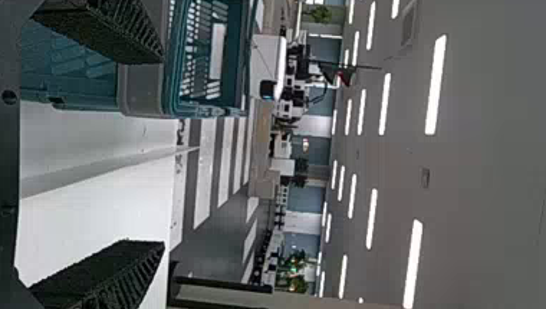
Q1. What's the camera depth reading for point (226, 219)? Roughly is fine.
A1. It's about 4.8 m away.

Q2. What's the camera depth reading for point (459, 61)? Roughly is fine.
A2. It's about 3.5 m away.

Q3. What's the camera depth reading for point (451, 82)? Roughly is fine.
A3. It's about 3.6 m away.

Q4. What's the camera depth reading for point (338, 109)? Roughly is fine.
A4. It's about 11.4 m away.

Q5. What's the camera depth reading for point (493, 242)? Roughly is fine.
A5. It's about 2.5 m away.

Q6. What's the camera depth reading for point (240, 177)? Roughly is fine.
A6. It's about 5.6 m away.

